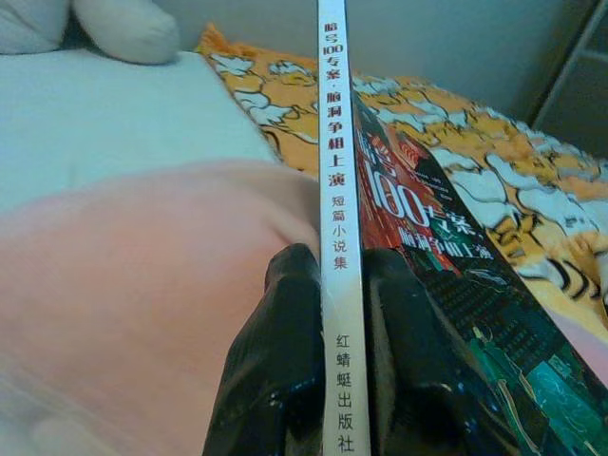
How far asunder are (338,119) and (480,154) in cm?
75.5

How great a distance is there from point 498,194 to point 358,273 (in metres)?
0.61

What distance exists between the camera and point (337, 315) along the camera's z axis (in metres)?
0.08

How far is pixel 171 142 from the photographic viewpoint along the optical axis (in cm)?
57.2

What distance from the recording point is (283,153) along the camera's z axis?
23.61 inches

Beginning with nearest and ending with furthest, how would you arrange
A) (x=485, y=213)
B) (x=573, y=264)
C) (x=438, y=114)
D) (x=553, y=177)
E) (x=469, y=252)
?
(x=469, y=252) → (x=573, y=264) → (x=485, y=213) → (x=553, y=177) → (x=438, y=114)

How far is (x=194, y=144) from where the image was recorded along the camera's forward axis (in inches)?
22.86

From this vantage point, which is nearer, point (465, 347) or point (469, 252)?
point (465, 347)

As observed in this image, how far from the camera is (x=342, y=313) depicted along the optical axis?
80mm

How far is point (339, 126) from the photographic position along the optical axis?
103mm

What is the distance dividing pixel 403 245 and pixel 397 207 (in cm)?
2.1

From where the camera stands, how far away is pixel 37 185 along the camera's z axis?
1.412ft

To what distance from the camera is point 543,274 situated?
40.8 centimetres

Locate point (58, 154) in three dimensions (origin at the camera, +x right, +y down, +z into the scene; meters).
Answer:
(-0.313, -0.096, 0.491)

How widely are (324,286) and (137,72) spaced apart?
88.7cm

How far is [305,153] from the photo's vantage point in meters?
0.61

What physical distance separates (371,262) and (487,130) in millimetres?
958

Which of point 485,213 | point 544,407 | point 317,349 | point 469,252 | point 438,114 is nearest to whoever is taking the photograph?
point 317,349

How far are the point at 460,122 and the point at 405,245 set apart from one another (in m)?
0.89

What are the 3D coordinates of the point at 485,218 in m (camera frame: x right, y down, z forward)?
(0.250, -0.015, 0.534)

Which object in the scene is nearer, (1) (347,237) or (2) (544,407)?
(1) (347,237)

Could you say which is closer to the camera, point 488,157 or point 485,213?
point 485,213

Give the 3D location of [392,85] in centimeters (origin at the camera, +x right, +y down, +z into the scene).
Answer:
(25.5, -41.8, 112.2)
